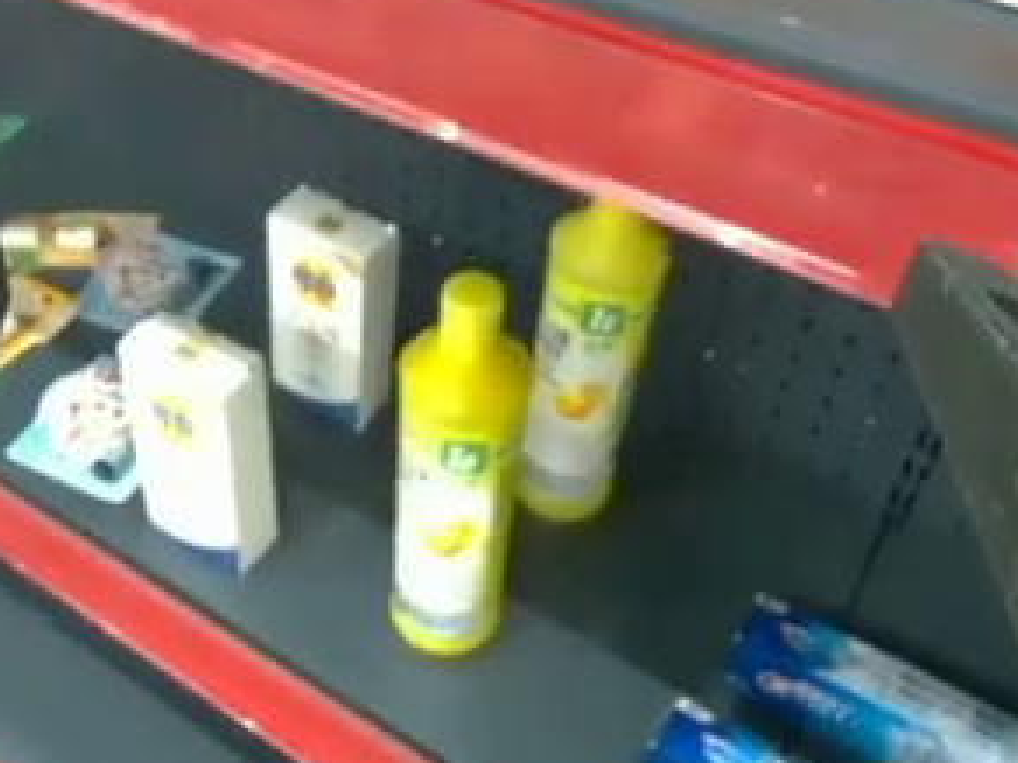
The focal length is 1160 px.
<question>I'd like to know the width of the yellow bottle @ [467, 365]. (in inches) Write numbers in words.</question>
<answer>Two inches.</answer>
